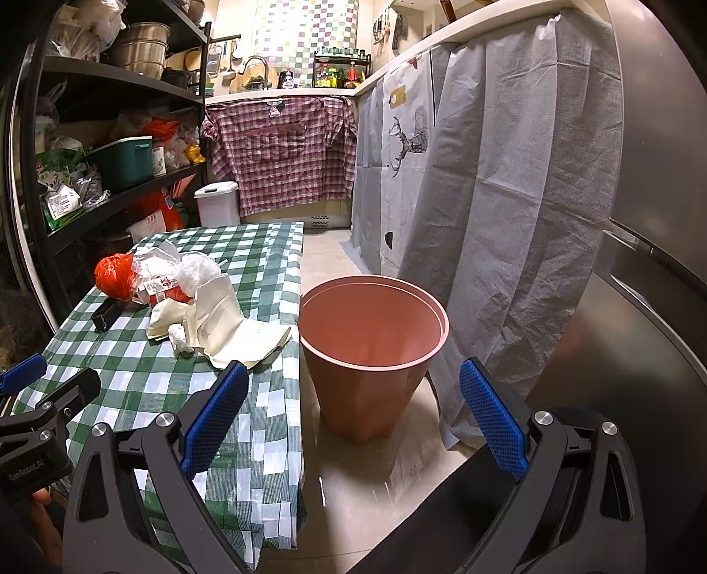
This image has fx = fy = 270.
**Question:** Which sits closer to the camera, the spot at pixel (x=254, y=413) or the pink bin at pixel (x=371, y=348), in this frame?
**Answer:** the spot at pixel (x=254, y=413)

**Question:** Quick one: depth of the spot at pixel (x=433, y=313)?
**Answer:** 46 centimetres

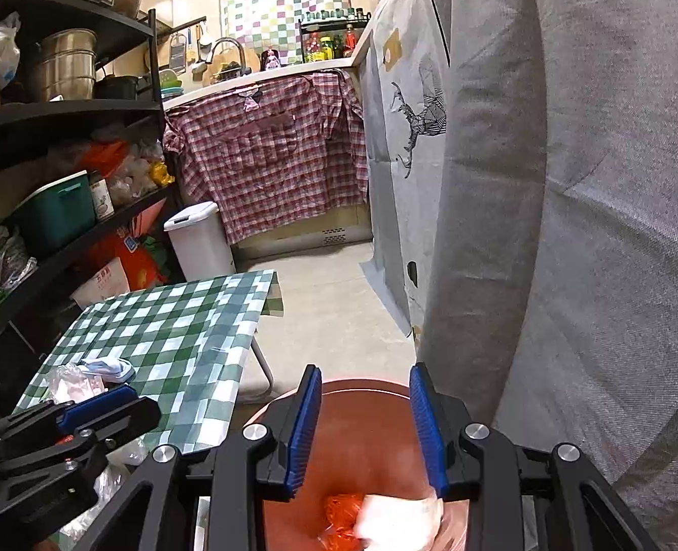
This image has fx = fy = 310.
**Question:** Which sits closer to the camera, the spot at pixel (x=316, y=114) or the spot at pixel (x=239, y=349), in this frame?
**Answer:** the spot at pixel (x=239, y=349)

**Question:** Quick one: depth of the spot at pixel (x=378, y=292)?
**Answer:** 104 centimetres

